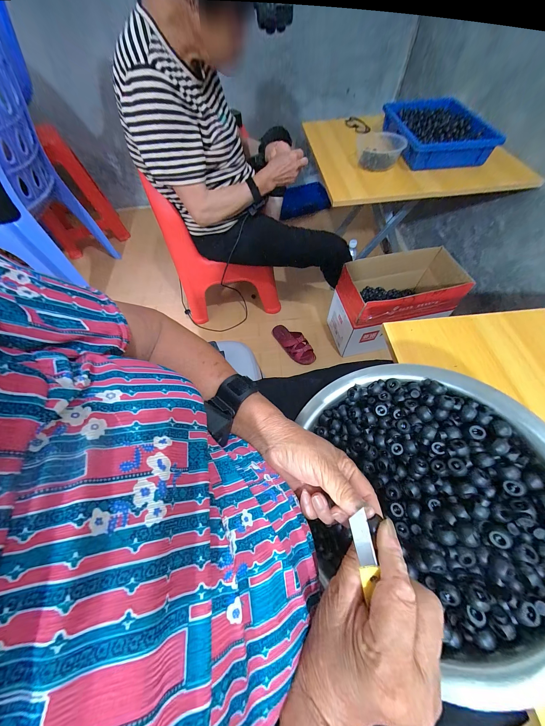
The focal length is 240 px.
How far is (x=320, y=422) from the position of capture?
34.2 centimetres

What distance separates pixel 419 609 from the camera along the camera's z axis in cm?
15.4

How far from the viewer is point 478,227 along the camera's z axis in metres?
0.898

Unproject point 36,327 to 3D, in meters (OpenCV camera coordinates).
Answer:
(-0.159, -0.024, 0.159)

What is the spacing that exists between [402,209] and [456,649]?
1.131 m

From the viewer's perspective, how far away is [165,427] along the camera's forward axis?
164 millimetres

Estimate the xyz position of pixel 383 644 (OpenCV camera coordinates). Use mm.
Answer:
(67, 170, 142)

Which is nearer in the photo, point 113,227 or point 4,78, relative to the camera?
point 4,78

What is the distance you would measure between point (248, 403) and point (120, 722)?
20.4 cm

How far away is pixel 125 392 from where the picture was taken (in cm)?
16.6

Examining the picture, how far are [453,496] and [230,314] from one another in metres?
1.025

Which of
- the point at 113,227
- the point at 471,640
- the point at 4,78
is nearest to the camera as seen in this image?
the point at 471,640

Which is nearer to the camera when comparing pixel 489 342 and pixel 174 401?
pixel 174 401

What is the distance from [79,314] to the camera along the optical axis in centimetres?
19.7

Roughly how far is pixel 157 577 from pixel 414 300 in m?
0.875

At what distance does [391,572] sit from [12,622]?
0.205 m

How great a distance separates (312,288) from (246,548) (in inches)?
47.16

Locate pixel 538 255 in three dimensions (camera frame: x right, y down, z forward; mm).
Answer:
(812, -330, 720)

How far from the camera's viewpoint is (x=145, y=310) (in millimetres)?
294

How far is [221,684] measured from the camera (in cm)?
13.2

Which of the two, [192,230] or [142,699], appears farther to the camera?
[192,230]

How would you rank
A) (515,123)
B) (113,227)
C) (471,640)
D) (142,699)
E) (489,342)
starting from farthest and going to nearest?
(113,227), (515,123), (489,342), (471,640), (142,699)

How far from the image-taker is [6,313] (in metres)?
0.145
